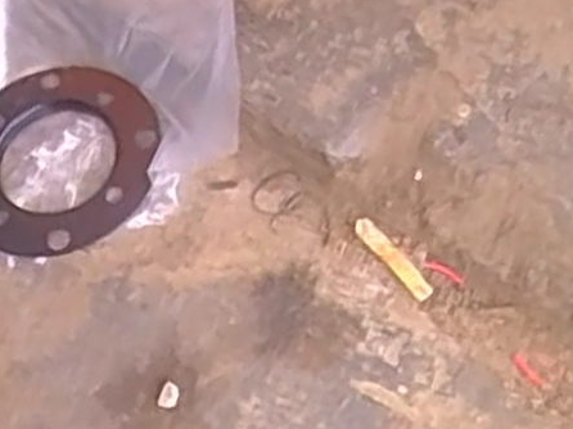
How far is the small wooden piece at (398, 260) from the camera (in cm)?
48.3
